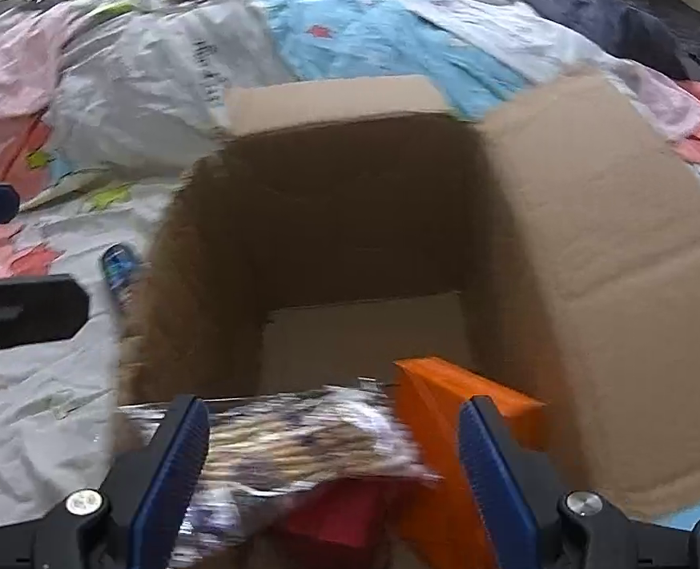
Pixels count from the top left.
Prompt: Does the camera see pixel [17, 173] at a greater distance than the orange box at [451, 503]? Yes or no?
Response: yes

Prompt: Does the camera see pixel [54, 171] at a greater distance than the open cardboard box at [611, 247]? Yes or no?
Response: yes

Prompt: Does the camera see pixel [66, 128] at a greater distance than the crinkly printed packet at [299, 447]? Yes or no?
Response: yes

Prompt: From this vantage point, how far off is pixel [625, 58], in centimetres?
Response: About 55.6cm from the camera.

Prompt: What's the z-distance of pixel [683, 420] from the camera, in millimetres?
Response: 121mm.

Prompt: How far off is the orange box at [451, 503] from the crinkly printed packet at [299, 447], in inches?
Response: ~3.0in

